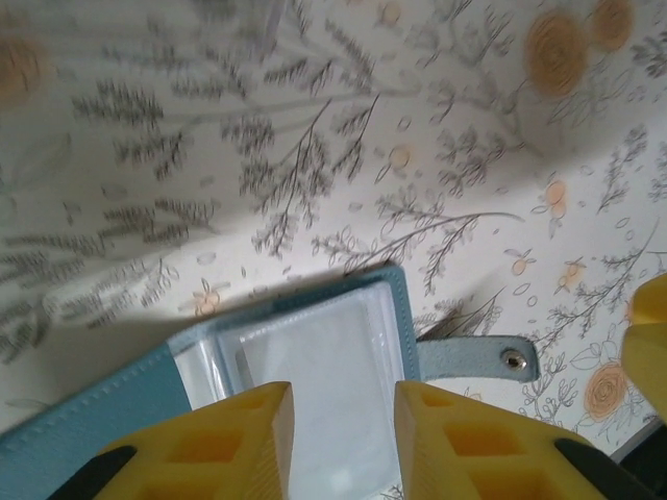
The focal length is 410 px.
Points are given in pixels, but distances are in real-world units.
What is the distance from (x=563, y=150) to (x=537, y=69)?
0.140 feet

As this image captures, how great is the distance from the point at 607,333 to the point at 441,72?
0.189 metres

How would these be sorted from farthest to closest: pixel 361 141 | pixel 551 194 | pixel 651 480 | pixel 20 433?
pixel 651 480 > pixel 551 194 > pixel 361 141 > pixel 20 433

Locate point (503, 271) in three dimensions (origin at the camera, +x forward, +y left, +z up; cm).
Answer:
(20.3, -8.3, -1.0)

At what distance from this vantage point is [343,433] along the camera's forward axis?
17.0 cm

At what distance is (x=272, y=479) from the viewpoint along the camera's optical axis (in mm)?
69

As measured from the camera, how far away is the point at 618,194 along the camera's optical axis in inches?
8.85

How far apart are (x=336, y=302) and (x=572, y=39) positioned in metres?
0.170

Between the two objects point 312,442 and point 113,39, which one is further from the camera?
point 312,442

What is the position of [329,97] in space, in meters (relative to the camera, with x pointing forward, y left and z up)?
(0.153, 0.003, 0.058)

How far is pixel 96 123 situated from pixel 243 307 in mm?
79

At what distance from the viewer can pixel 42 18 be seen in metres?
0.117

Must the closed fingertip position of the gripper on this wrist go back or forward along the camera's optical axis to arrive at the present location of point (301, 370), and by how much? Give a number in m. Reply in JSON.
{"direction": "forward", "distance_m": 0.063}

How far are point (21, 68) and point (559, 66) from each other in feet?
0.706

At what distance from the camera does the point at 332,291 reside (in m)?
0.164

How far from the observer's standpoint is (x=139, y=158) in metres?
0.133

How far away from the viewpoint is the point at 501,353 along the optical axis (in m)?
0.178

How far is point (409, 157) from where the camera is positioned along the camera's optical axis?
171 mm

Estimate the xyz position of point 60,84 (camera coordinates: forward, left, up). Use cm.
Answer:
(12.1, 8.3, 5.0)

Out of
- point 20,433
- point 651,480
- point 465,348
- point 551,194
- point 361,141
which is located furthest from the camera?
point 651,480

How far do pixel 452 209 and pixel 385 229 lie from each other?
0.035 metres

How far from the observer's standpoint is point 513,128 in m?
0.189

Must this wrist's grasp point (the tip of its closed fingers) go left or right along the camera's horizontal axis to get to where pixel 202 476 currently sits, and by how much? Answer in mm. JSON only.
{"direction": "left", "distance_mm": 21}

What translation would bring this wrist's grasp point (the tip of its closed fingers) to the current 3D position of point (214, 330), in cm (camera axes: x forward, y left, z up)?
(5.4, 4.7, 0.5)

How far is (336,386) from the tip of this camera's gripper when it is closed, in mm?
74

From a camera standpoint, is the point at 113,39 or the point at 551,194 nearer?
the point at 113,39

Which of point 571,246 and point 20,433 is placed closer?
point 20,433
